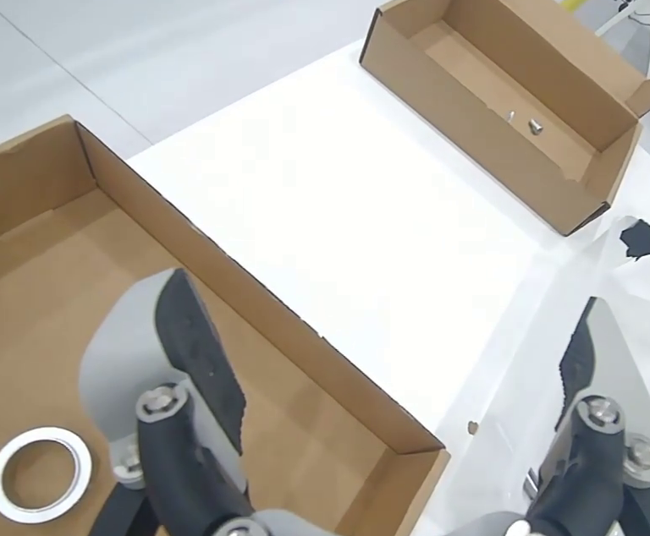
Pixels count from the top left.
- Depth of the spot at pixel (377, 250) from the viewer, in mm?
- 375 millimetres
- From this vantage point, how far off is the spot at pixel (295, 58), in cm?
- 141 centimetres
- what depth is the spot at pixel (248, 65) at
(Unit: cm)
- 134 centimetres
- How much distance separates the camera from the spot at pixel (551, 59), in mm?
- 516 millimetres
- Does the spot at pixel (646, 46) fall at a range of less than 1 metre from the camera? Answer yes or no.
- No
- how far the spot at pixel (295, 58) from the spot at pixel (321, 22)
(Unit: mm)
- 256 millimetres
